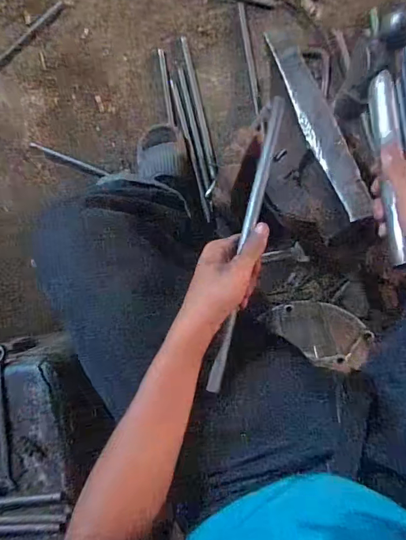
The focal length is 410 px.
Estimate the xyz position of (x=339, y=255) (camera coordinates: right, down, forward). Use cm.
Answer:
(29.3, -3.1, 88.5)

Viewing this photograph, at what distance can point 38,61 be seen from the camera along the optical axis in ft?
3.278

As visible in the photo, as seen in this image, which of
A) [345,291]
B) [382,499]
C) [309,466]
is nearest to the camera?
[382,499]

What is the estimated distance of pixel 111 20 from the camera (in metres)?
0.978

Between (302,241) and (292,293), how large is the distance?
0.117m

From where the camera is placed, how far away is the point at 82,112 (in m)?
0.996

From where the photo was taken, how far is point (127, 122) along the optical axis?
97.6 centimetres

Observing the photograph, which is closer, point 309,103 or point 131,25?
point 309,103

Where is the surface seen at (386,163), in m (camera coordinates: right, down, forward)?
(0.184, -0.107, 0.415)

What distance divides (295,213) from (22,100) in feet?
2.341

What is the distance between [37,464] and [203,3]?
0.987 metres

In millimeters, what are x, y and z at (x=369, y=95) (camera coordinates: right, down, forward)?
(186, -195, 463)

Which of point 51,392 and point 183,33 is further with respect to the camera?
point 183,33

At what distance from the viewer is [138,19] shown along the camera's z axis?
965 millimetres

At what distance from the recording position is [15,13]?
100.9 cm

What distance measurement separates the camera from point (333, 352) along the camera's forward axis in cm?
74.9

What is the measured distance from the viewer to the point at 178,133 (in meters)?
0.914

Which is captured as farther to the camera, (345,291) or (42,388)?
(345,291)

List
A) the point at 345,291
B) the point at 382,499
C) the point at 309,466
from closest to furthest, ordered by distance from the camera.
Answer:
the point at 382,499 → the point at 309,466 → the point at 345,291

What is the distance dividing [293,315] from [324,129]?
40.1 cm

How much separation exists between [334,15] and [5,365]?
95.5 centimetres

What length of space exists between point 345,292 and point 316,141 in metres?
0.414

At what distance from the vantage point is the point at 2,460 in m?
0.609
